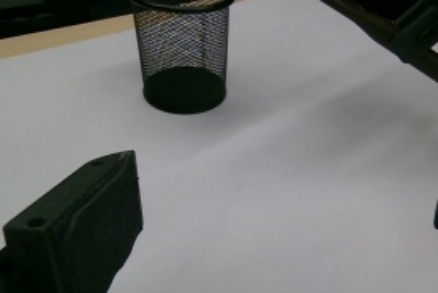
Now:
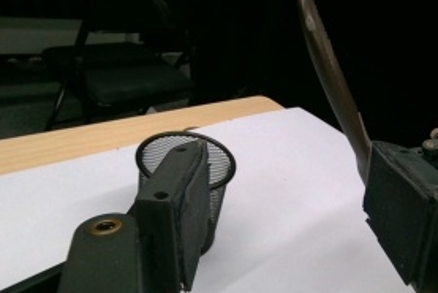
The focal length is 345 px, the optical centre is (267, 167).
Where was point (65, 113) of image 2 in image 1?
hidden
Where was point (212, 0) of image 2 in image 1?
out of view
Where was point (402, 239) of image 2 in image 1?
on the gripper
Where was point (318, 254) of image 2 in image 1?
[337, 103]
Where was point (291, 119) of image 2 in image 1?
out of view
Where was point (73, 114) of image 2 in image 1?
hidden
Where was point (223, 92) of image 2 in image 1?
hidden
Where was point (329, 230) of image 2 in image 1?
[348, 84]
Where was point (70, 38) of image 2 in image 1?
out of view
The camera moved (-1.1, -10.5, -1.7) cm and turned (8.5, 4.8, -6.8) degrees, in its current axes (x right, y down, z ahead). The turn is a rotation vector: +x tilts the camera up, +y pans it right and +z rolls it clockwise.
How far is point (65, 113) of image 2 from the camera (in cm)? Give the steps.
Match in image 1: hidden, so can't triangulate
Depth: about 145.4 cm
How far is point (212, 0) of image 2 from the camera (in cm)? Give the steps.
Match in image 1: out of view, so can't triangulate
Depth: about 107.8 cm
